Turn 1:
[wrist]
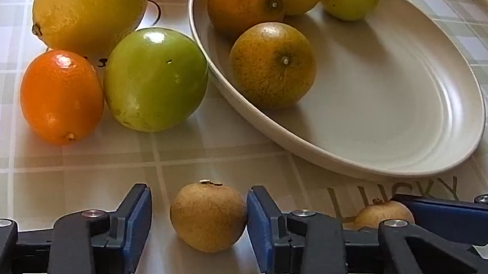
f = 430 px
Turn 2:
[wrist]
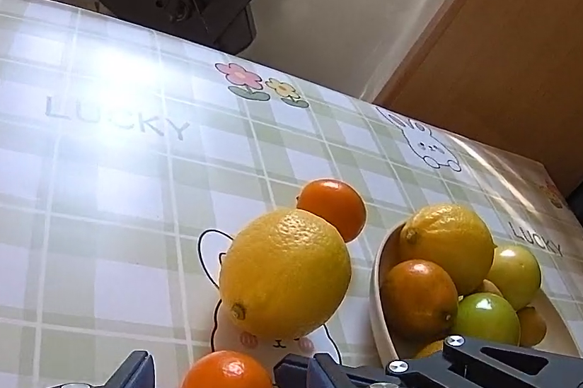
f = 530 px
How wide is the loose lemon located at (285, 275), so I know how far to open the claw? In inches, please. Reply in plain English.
About 2.3 inches.

